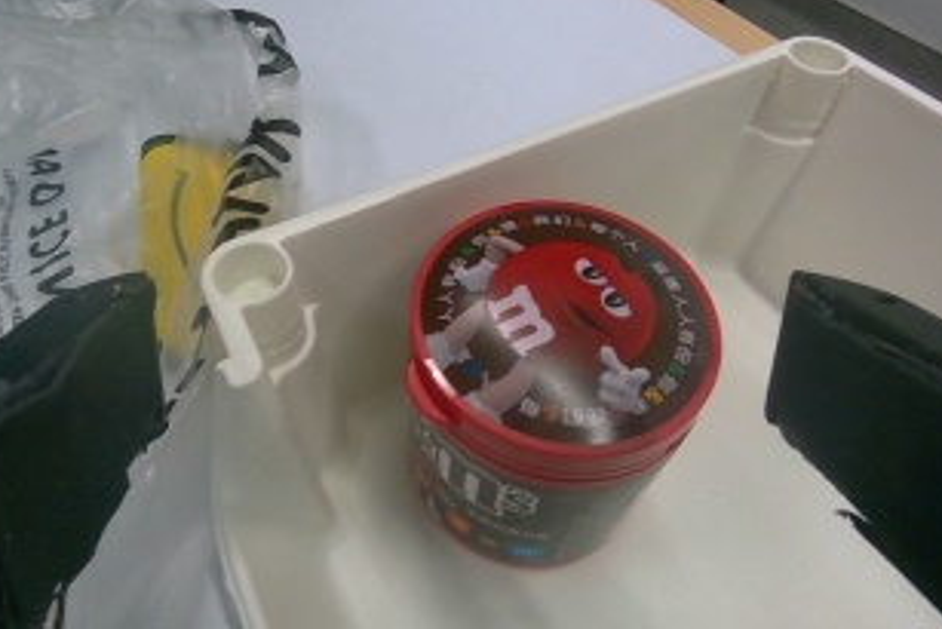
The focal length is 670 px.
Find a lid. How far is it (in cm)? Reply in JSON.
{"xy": [563, 366], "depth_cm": 12.8}
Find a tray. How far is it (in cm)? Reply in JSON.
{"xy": [790, 161], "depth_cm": 21.0}
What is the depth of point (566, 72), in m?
0.323
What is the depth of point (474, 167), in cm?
16.0
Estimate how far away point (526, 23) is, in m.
0.352
